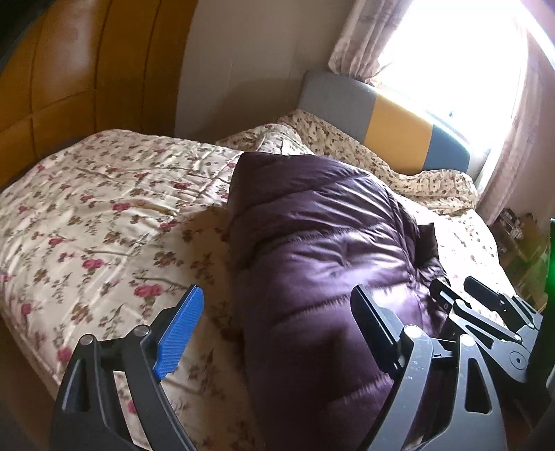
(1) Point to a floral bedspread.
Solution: (104, 222)
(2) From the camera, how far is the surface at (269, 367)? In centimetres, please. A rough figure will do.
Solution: 11cm
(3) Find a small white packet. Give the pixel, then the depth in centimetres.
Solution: I can't answer that: there isn't a small white packet in the photo.
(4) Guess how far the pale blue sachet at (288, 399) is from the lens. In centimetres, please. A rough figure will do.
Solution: I don't see any pale blue sachet in this image.
